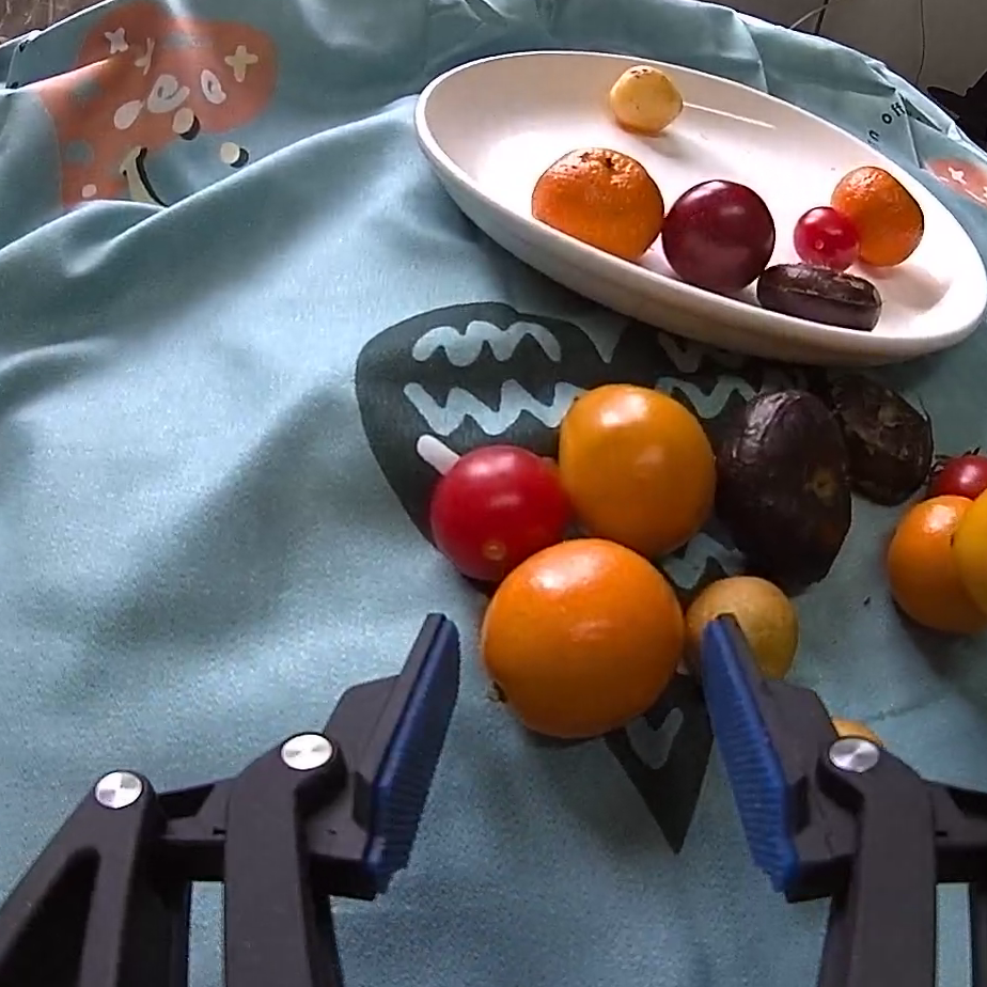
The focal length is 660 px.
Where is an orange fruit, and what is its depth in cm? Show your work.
Pixel: (586, 624)
Edges: (500, 690), (667, 582)
Apparent size = √((667 - 500)² + (690 - 582)²) = 199 px
Physical size ≈ 3.7 cm
Depth = focal length · physical size / apparent size = 660 · 3.7 / 199 = 12.3 cm
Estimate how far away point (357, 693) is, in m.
0.093
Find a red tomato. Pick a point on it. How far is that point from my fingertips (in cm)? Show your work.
Where the fingertips would meet: pixel (576, 631), depth ≈ 13.1 cm
Red tomato: pixel (498, 508), depth ≈ 13.3 cm
Forward = object depth - fingertip depth = 13.3 - 13.1 = 0.2 cm
Right of the fingertips ≈ -1.6 cm
Down from the fingertips ≈ -2.5 cm
Straight-line distance = √(forward² + right² + down²) = √(0.2² + (-1.6)² + (-2.5)²) = 3.0 cm
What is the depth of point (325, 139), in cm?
22.6
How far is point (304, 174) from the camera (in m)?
0.217
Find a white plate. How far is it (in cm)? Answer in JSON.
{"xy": [498, 118], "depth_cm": 27.2}
